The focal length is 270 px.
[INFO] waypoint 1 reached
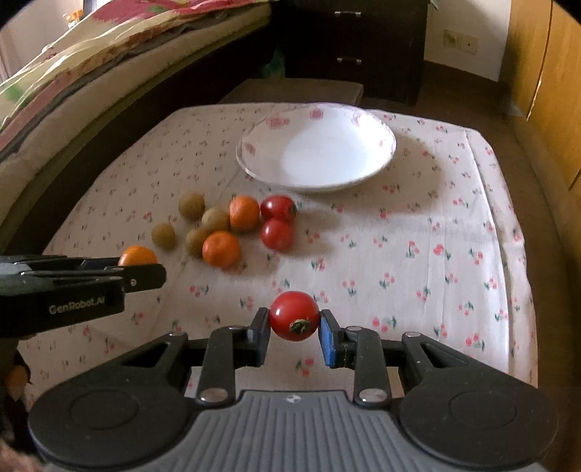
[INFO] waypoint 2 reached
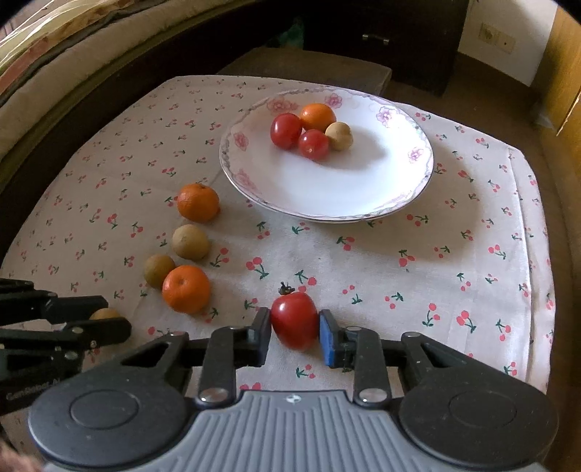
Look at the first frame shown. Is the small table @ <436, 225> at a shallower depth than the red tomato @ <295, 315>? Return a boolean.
false
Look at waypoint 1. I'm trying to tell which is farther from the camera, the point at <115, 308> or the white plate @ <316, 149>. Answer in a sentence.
Between the point at <115, 308> and the white plate @ <316, 149>, the more distant from the lens is the white plate @ <316, 149>.
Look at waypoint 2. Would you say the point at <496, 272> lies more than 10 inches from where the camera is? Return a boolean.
false
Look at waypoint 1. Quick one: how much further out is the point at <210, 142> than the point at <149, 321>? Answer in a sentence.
The range offset of the point at <210, 142> beyond the point at <149, 321> is 6.2 inches.
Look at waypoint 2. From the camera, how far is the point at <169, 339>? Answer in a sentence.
The range from the camera to the point at <169, 339> is 3.3 inches.
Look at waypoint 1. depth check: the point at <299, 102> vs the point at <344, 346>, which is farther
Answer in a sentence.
Given the point at <299, 102> and the point at <344, 346>, the farther one from the lens is the point at <299, 102>.
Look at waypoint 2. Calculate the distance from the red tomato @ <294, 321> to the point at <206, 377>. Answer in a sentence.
The direct distance between the red tomato @ <294, 321> and the point at <206, 377> works out to 2.9 inches.
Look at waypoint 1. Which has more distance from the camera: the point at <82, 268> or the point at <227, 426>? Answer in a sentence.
Checking the point at <227, 426> against the point at <82, 268>, the farther from the camera turns out to be the point at <82, 268>.
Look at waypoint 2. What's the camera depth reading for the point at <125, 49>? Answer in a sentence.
The point at <125, 49> has a depth from the camera of 11.4 inches.
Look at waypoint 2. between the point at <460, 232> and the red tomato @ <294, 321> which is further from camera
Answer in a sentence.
Looking at the point at <460, 232> and the red tomato @ <294, 321>, the one further back is the point at <460, 232>.
